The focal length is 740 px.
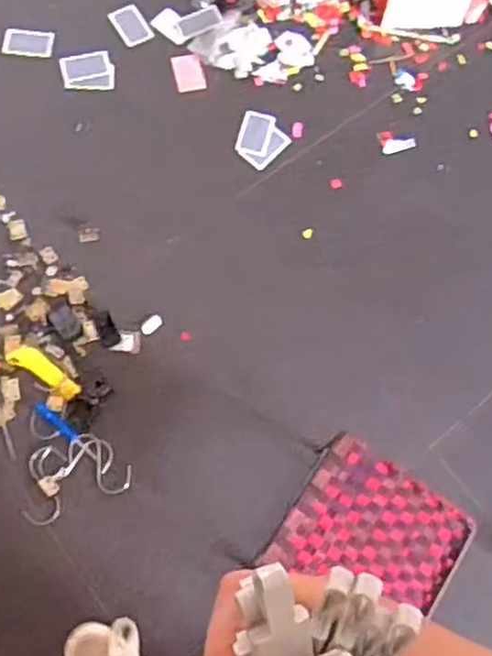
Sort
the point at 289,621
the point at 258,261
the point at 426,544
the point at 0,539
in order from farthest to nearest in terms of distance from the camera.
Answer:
1. the point at 258,261
2. the point at 0,539
3. the point at 426,544
4. the point at 289,621

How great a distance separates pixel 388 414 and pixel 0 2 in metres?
1.13

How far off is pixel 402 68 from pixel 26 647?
125.0 cm

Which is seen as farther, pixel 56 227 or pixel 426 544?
pixel 56 227

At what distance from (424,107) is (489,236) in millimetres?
304

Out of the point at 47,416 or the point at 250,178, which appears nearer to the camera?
the point at 47,416

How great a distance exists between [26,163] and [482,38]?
94.5 centimetres

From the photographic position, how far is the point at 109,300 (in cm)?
130.9

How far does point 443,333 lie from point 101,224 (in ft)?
2.15

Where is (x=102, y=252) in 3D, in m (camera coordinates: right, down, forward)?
(-0.260, -0.137, 1.334)

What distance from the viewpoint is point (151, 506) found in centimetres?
124.5

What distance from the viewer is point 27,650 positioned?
3.885 feet

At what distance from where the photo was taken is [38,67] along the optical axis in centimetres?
143.0

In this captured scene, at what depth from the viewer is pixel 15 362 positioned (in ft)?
4.18

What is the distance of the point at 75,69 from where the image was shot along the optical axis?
1.43 m

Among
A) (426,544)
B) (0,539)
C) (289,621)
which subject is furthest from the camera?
(0,539)

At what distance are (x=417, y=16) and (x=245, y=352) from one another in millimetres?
764

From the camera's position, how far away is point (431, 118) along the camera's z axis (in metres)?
1.44

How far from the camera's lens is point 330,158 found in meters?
1.40

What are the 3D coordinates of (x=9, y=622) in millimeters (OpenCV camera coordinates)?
(-376, 468, 1199)

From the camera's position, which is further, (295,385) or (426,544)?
(295,385)

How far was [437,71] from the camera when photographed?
145.3 cm

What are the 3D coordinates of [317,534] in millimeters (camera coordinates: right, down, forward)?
(99, 285, 1028)
